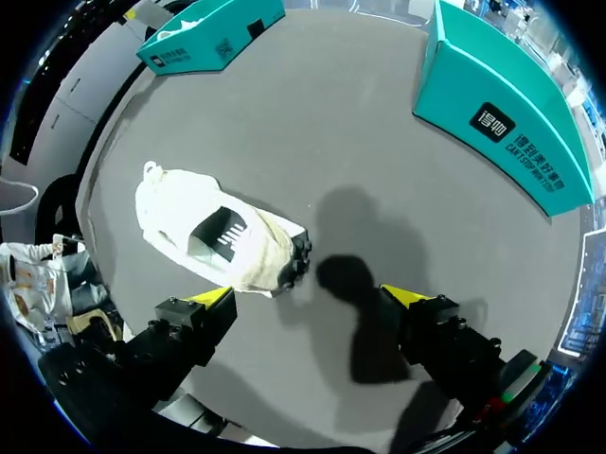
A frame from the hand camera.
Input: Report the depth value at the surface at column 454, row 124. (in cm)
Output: Approximately 20.5 centimetres.
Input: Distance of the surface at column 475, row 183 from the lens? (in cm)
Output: Approximately 21.1 centimetres.
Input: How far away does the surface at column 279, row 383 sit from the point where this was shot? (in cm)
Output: Approximately 20.6 centimetres.
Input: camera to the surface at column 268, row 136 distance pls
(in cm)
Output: Approximately 27.4 centimetres.
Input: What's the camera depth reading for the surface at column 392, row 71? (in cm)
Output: Approximately 26.4 centimetres.
